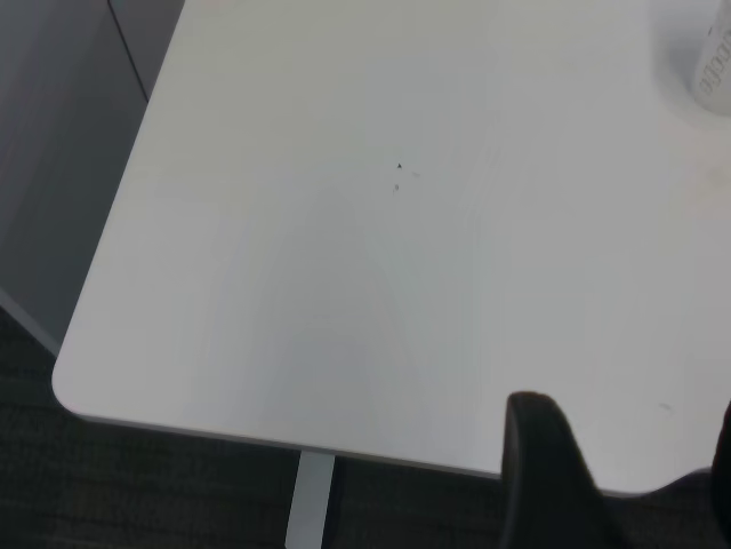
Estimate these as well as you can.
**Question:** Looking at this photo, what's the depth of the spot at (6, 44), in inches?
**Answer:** Its depth is about 31.3 inches.

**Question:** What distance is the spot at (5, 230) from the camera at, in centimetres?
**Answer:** Somewhere near 85.5 centimetres.

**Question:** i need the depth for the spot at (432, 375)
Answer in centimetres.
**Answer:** About 49.0 centimetres.

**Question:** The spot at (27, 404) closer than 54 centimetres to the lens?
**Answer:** Nope.

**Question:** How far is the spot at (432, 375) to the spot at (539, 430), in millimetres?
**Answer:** approx 385 millimetres

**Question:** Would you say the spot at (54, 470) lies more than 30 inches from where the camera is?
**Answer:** Yep.

